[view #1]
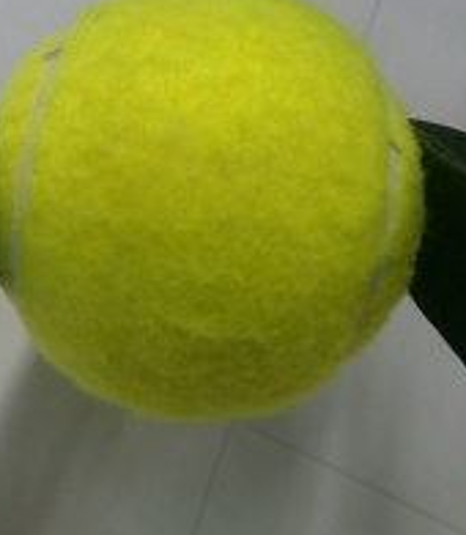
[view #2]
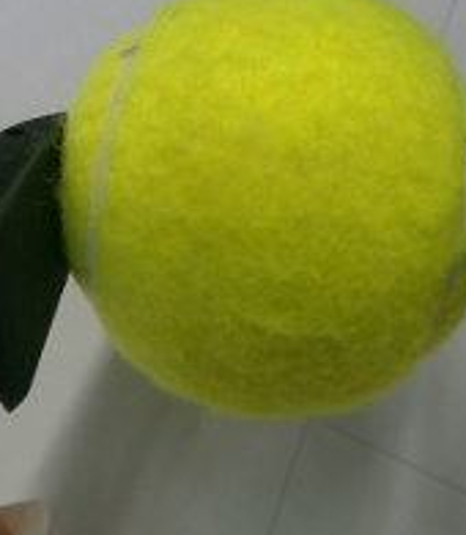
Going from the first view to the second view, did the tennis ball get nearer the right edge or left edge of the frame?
right edge
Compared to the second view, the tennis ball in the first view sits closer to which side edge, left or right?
left
